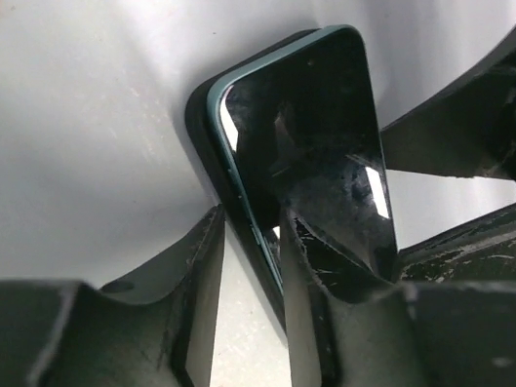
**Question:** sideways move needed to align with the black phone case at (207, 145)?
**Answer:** left by 0.6 inches

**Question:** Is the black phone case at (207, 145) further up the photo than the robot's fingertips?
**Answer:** yes

